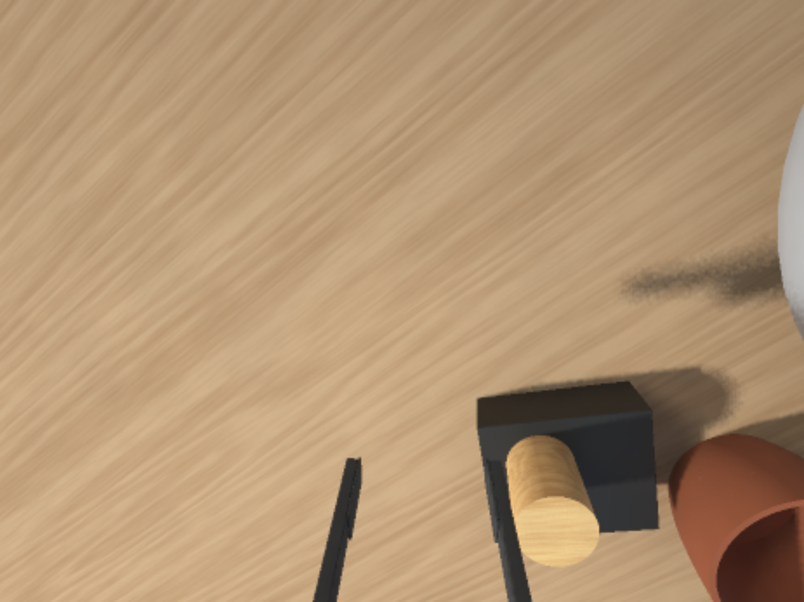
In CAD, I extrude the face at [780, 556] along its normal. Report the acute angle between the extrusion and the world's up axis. 81°.
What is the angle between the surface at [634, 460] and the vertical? 90°.
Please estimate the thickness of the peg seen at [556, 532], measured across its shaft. 36 millimeters.
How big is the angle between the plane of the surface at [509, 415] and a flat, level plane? 89°.
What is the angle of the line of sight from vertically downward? 16°.
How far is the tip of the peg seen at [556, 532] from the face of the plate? 52 millimeters.
